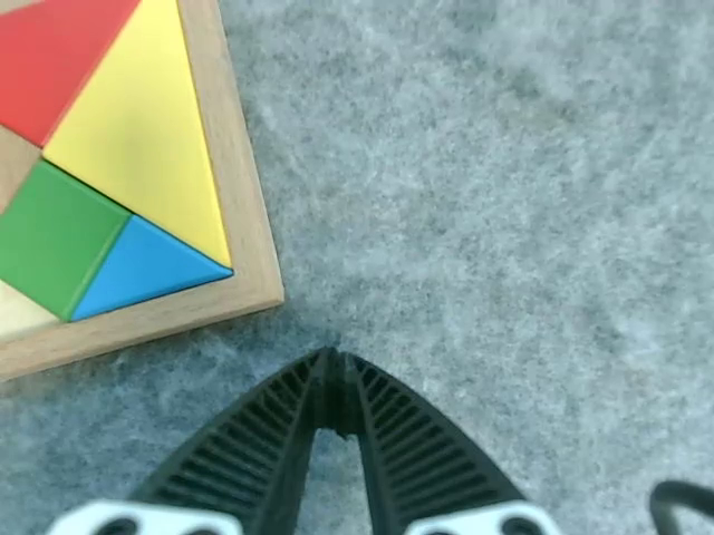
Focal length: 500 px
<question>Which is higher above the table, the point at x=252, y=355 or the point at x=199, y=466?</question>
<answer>the point at x=199, y=466</answer>
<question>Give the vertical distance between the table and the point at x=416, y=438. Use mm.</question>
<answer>roughly 37 mm</answer>
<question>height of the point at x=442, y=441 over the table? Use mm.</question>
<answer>roughly 37 mm</answer>
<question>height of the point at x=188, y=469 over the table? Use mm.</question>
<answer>roughly 47 mm</answer>
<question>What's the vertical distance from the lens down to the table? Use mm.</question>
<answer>roughly 134 mm</answer>
